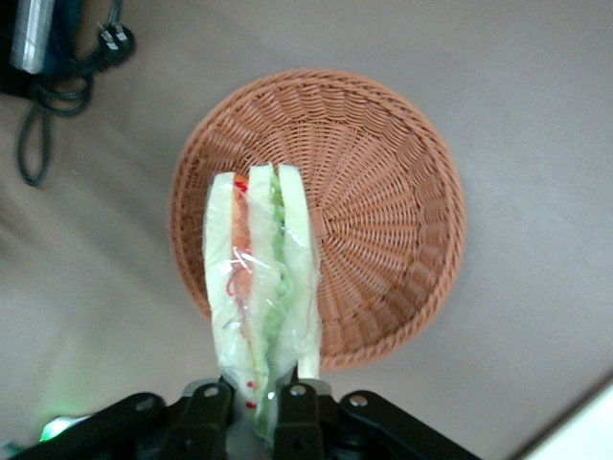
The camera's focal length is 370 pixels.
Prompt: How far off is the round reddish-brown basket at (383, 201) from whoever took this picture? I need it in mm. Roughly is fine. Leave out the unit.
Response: 379

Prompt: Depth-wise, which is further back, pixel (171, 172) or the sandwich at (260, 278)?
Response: pixel (171, 172)

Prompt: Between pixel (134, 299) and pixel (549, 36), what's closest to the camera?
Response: pixel (549, 36)

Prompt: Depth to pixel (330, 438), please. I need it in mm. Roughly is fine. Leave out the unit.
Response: 106

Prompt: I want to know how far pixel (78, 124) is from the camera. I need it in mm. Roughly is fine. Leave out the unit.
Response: 447

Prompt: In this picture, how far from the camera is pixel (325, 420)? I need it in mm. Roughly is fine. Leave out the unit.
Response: 107

